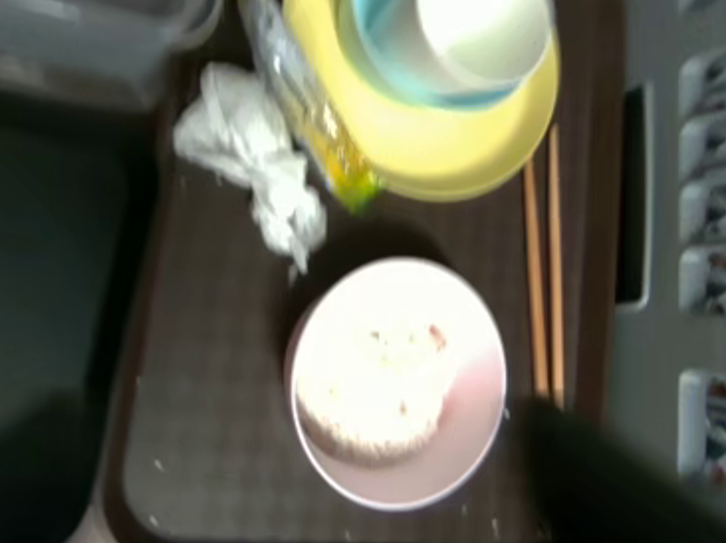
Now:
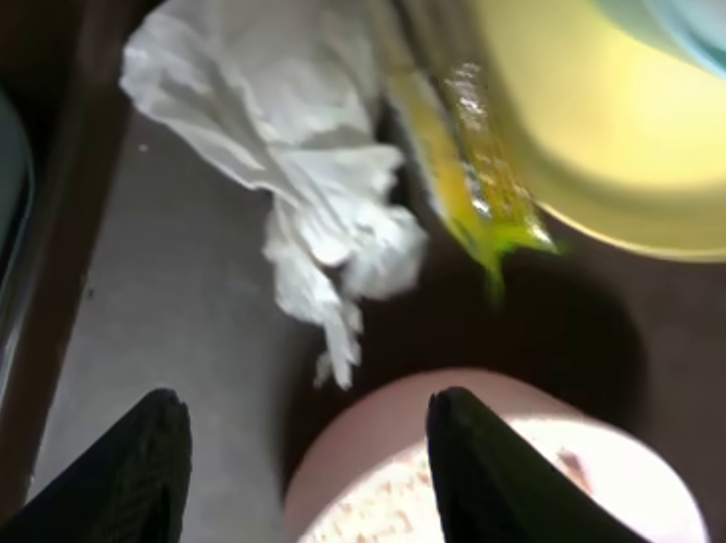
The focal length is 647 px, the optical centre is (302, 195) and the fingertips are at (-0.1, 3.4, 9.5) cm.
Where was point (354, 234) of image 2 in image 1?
[294, 200]
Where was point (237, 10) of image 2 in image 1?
[225, 104]
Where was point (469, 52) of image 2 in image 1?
[325, 104]
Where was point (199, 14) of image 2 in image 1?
[206, 108]
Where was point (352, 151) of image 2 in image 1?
[286, 159]
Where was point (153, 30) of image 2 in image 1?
[186, 121]
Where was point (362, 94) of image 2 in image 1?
[285, 135]
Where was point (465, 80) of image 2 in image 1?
[327, 114]
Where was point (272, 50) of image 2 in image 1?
[245, 119]
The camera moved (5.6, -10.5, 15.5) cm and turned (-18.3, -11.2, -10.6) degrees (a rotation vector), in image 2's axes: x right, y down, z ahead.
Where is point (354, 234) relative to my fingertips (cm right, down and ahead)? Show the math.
Match in image 1: (294, 200)
Lens distortion: small
Without the rotation = (294, 200) rotated by (18.3, 11.2, 10.6) degrees = (444, -4)
Disparity in y = -4 - 234 = -238 px
Pixels from centre = -4 - 195 = -199 px
Depth = (focal length · move down - pixels from centre · move ahead) / disparity = (647 · (-10.5) - (-199) · 15.5) / (-238) = (-6793.5 - (-3084.5)) / (-238) = -3709 / (-238) = 15.6 cm
Right of the camera = (x - centre x) · depth / focal length = (354 - 302) · 15.6 / 647 = 1.3 cm
Down from the camera = (y - centre y) · depth / focal length = (234 - 195) · 15.6 / 647 = 0.9 cm
Offset = (right, down, depth) - fingertips = (1.3, 0.9, 15.6) - (-0.1, 3.4, 9.5) = (1.4, -2.5, 6.1) cm
Would the fingertips close on that exact spot? no
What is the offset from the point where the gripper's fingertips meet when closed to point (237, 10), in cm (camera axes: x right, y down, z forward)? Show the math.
Match in image 1: (225, 104)
Lens distortion: small
Without the rotation = (225, 104) rotated by (18.3, 11.2, 10.6) degrees = (392, -126)
Disparity in x = 392 - 237 = 155 px
Pixels from centre = 392 - 302 = 90 px
Depth = (focal length · move right - pixels from centre · move ahead) / disparity = (647 · 5.6 - 90 · 15.5) / 155 = (3623.2 - 1395) / 155 = 2228.2 / 155 = 14.4 cm
Right of the camera = (x - centre x) · depth / focal length = (237 - 302) · 14.4 / 647 = -1.4 cm
Down from the camera = (y - centre y) · depth / focal length = (10 - 195) · 14.4 / 647 = -4.1 cm
Offset = (right, down, depth) - fingertips = (-1.4, -4.1, 14.4) - (-0.1, 3.4, 9.5) = (-1.3, -7.5, 4.9) cm
Would the fingertips close on that exact spot? no
